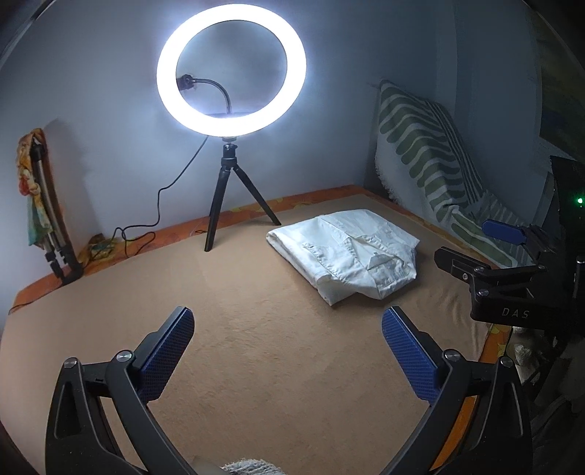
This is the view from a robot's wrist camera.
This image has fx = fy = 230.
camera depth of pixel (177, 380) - 19.6 centimeters
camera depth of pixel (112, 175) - 35.0 centimeters
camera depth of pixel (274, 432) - 16.0 centimeters
